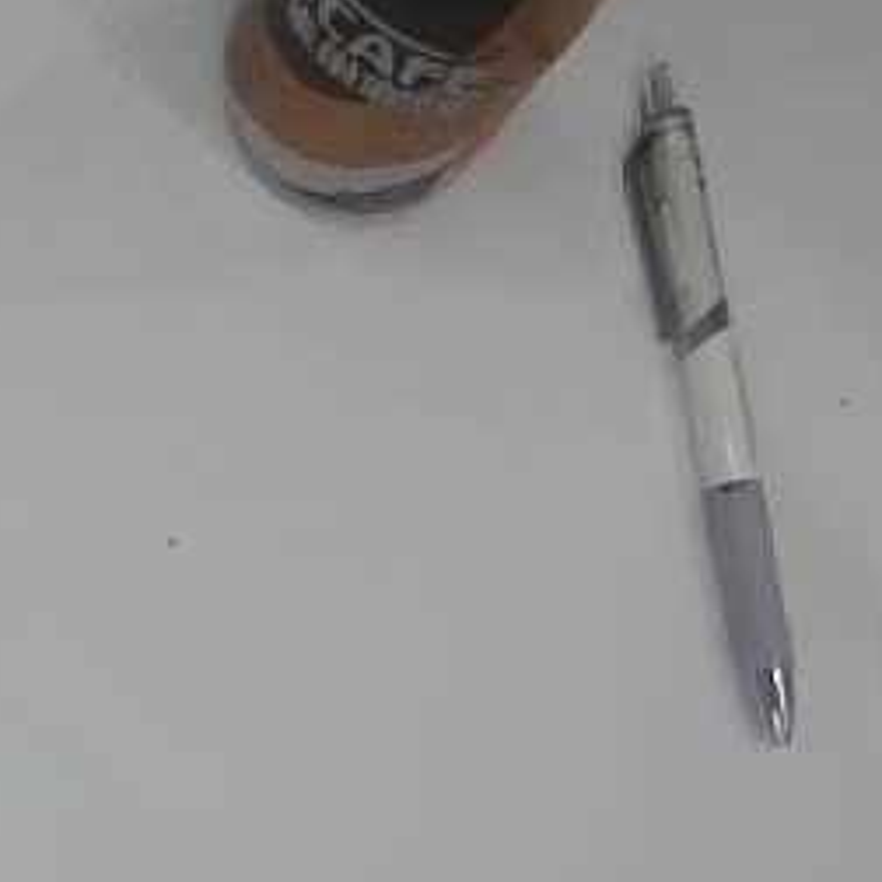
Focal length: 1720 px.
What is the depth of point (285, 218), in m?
0.362
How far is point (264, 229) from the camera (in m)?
0.361
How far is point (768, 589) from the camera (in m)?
0.363
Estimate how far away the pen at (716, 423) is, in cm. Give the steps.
Physical size ≈ 15.0 cm
Edges: (644, 78), (783, 739)
Size in the image = √((783 − 644)² + (739 − 78)²) = 675 px
Depth = focal length × physical size ÷ size in the image = 1720 × 15.0 ÷ 675 = 38.2 cm
